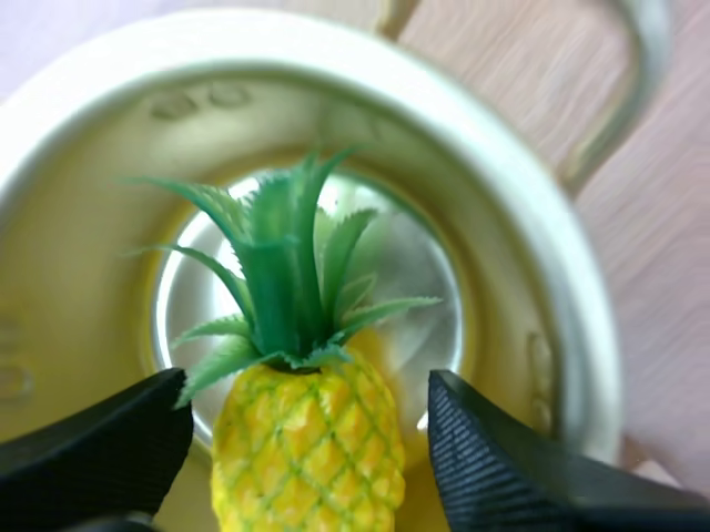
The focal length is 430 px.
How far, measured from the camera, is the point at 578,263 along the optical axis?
8.2 cm

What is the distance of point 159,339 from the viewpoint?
6.96 inches

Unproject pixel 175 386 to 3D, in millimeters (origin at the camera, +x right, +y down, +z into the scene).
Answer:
(-44, 28, 103)

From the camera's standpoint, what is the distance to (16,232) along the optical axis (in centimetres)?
11.0

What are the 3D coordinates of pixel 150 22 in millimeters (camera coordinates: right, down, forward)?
(-84, -100, 172)

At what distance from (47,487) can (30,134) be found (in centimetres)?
8.0

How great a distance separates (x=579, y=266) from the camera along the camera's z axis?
82 millimetres

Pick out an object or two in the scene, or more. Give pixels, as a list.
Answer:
- yellow plastic pineapple [305,454]

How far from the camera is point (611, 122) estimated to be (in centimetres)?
14.9

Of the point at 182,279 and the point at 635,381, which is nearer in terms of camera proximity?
the point at 635,381

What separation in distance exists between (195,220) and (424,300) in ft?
0.31

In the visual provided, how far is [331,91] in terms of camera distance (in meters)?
0.09

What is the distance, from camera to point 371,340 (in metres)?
0.17

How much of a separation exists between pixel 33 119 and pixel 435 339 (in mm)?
138

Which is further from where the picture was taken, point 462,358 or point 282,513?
point 462,358

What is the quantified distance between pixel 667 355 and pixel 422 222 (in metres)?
0.10

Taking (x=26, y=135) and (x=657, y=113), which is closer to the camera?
(x=26, y=135)

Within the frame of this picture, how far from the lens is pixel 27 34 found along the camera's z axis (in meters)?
0.18
